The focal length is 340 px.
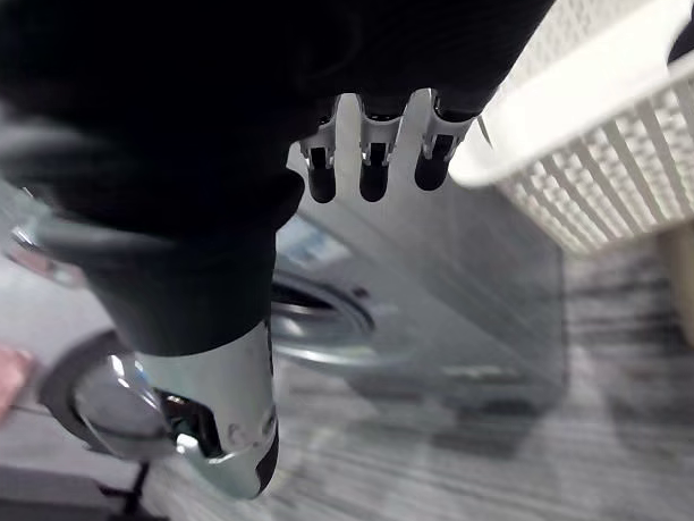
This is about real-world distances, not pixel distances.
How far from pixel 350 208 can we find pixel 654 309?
0.543 meters

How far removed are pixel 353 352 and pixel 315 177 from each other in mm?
503

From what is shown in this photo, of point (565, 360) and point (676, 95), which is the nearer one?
point (676, 95)

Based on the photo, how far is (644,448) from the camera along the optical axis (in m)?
0.484

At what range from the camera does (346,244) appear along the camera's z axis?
30.3 cm

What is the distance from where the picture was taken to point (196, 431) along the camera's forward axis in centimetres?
7.5

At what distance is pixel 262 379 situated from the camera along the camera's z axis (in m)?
0.078

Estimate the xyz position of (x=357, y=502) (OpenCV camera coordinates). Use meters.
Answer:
(0.024, 0.548, 0.765)

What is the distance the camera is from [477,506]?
0.596 m

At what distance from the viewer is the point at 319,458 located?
905 millimetres

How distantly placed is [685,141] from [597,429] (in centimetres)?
52.3

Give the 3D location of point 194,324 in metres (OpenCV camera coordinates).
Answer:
(-0.027, 0.011, 0.060)

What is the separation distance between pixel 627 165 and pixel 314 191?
6.48 inches

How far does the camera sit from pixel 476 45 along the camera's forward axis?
0.202ft

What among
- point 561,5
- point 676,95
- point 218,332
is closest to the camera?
point 218,332

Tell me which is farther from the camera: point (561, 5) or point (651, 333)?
point (651, 333)

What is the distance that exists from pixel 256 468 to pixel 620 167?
221mm

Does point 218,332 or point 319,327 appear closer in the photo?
point 218,332

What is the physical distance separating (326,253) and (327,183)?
14.3 centimetres

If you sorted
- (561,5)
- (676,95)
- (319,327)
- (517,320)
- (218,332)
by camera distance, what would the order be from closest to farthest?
(218,332), (676,95), (561,5), (517,320), (319,327)

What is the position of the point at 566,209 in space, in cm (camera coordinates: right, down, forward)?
(13.2, -3.1, 21.5)

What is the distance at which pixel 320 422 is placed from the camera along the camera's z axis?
3.143 feet

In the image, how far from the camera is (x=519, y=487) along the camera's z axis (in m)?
0.568
